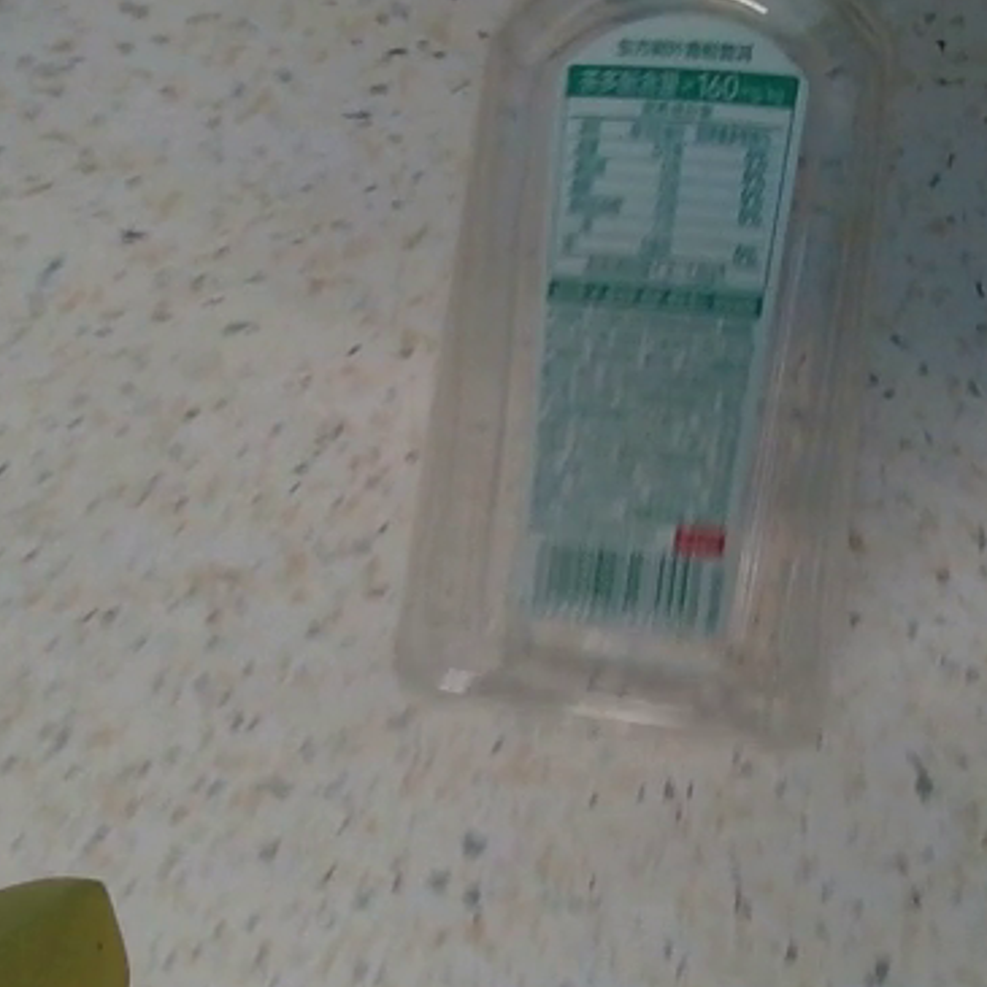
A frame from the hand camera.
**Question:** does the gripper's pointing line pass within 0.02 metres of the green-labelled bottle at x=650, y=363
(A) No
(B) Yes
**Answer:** (A)

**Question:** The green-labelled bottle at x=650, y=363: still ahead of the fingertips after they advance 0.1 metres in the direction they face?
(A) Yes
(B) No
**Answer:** (B)

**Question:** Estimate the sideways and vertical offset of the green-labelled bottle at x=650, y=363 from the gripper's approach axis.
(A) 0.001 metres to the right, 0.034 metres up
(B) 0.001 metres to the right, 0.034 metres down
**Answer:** (A)

